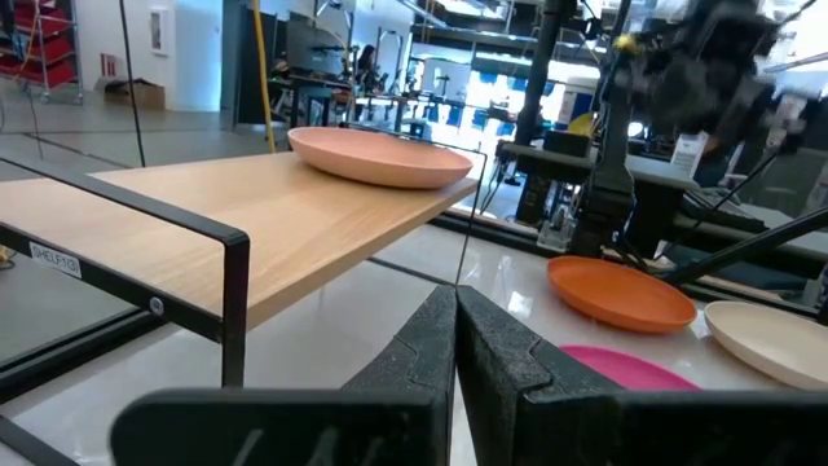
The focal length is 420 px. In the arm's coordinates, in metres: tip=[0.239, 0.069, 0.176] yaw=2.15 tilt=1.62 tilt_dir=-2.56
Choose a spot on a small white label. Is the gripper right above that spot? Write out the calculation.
Small white label: pixel (57, 263)
Going straight down, the gripper lands: below the image
Offset right in the image: about -0.171 m
Offset up in the image: about 0.078 m
Image right, in the arm's axes = (cos(yaw), sin(yaw)) = (cos(2.15), sin(2.15)) = (-0.547, 0.837)
Image up, in the arm's axes = (-sin(yaw), cos(yaw)) = (-0.837, -0.547)
Move = offset right * image right + offset up * image up = -0.171 * (-0.547, 0.837) + 0.078 * (-0.837, -0.547) = (0.028, -0.186) m
New position = tip + move = (0.239, 0.069) + (0.028, -0.186) = (0.267, -0.117) m
Distance to move = sqrt(0.028^2 + (-0.186)^2) = 0.188 m
Lined up (within 0.02 m)? 0.188 >= 0.02, so no
